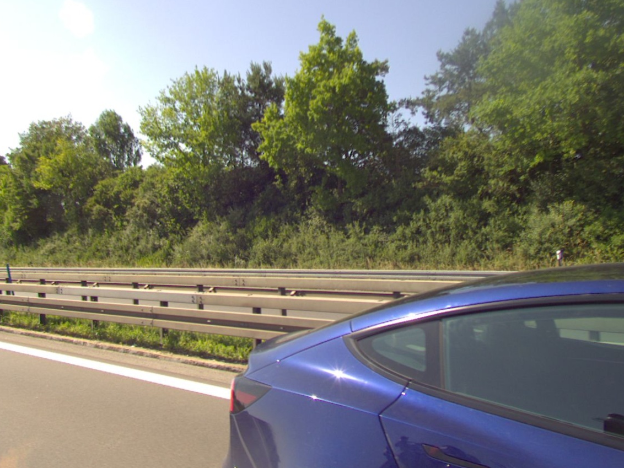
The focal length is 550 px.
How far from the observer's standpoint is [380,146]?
3155 cm

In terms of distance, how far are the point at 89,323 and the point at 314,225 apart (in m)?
21.0

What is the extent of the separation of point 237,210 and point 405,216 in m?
12.2

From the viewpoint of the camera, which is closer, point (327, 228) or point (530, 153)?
point (530, 153)

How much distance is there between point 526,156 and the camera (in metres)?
23.5

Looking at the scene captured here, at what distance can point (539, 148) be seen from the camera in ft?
73.6

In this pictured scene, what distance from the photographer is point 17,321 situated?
445 inches

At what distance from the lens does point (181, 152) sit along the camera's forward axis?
120 ft

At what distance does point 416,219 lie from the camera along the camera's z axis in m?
26.6

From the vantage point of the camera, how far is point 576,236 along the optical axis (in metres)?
22.1

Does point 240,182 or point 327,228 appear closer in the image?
point 327,228

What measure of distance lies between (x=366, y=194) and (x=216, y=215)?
10.5 metres

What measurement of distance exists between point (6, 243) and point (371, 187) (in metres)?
40.9

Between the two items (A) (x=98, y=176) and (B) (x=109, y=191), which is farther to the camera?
(A) (x=98, y=176)

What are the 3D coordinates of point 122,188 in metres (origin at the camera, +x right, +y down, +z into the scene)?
(-15.28, -3.58, 43.29)

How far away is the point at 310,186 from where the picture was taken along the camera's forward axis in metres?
34.4

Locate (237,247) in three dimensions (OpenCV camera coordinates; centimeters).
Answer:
(-446, 77, 3267)

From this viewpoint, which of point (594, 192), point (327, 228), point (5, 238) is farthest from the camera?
point (5, 238)

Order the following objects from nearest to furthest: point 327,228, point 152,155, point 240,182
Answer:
point 327,228 → point 240,182 → point 152,155

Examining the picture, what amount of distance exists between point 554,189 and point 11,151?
50.9 metres

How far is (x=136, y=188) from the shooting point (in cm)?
4359

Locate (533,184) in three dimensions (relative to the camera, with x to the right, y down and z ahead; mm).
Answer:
(9274, -1988, 24285)

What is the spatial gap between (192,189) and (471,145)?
730 inches
